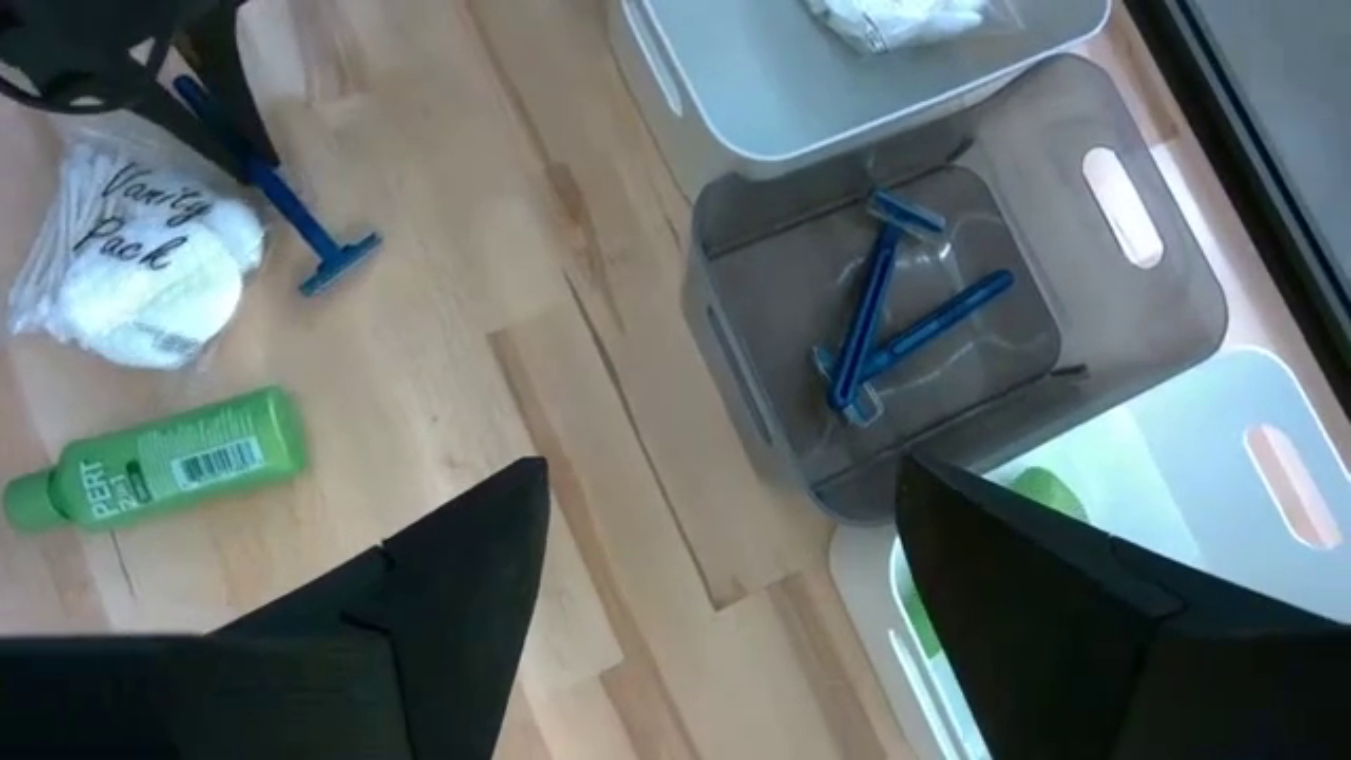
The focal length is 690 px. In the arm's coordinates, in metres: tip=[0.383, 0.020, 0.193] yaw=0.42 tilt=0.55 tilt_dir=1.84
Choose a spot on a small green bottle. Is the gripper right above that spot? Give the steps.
Small green bottle: pixel (129, 476)
Where the gripper would land: (653, 503)
Error right in the image ≈ -0.198 m
Error up in the image ≈ 0.008 m
Image right, in the arm's axes = (cos(yaw), sin(yaw)) = (cos(0.42), sin(0.42)) = (0.913, 0.408)
Image up, in the arm's axes = (-sin(yaw), cos(yaw)) = (-0.408, 0.913)
Move = error right × image right + error up × image up = -0.198 × (0.913, 0.408) + 0.008 × (-0.408, 0.913) = (-0.184, -0.073) m
Goal = tip + move = (0.383, 0.020) + (-0.184, -0.073) = (0.199, -0.053) m
Distance to move = √((-0.184)² + (-0.073)²) = 0.198 m
Lined up (within 0.02 m)? 0.198 ≥ 0.02, so no
